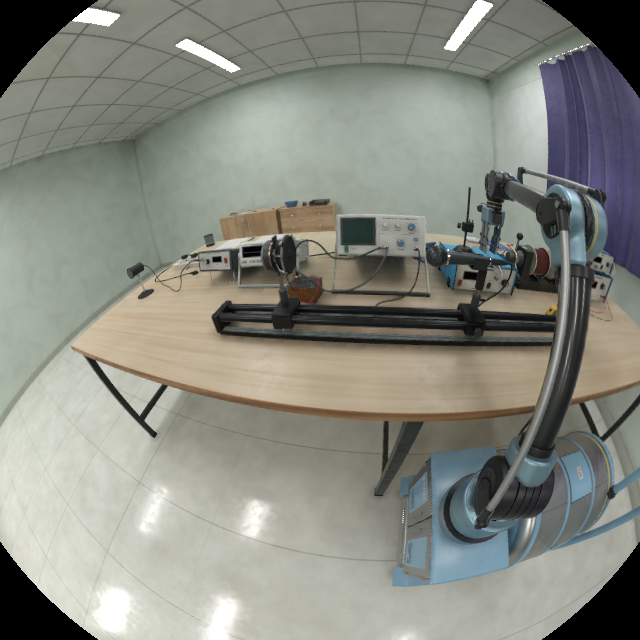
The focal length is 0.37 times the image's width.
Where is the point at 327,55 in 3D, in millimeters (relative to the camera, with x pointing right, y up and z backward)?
(102, 3594, -1707)

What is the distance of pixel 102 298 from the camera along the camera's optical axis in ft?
10.11

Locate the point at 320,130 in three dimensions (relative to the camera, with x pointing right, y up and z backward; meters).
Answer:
(0.007, 2.837, -2.714)

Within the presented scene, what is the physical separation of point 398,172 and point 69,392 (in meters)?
5.24

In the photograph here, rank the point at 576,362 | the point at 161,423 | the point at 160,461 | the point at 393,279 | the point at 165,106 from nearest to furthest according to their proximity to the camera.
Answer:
the point at 576,362, the point at 393,279, the point at 160,461, the point at 161,423, the point at 165,106

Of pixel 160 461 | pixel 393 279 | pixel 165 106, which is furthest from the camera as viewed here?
pixel 165 106

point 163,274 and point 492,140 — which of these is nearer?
point 163,274

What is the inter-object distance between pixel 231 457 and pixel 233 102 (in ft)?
15.42

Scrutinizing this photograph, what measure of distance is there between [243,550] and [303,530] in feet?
1.06

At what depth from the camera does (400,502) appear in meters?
0.86

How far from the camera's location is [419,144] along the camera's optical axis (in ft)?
8.40

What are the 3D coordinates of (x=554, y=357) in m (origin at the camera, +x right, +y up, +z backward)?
(0.293, -0.047, -0.186)

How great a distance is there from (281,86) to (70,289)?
480.0cm

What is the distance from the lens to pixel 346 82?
85.23 inches

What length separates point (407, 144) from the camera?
8.548 feet

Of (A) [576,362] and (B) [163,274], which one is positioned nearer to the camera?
(A) [576,362]

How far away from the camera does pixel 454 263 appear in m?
0.48

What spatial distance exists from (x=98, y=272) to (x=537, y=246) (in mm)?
6808

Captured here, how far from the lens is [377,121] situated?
248.6cm

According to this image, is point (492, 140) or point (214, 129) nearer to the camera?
point (492, 140)

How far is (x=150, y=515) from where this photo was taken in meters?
0.75

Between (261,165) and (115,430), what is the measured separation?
156.25 inches

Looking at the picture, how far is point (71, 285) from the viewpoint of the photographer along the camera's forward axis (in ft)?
7.75
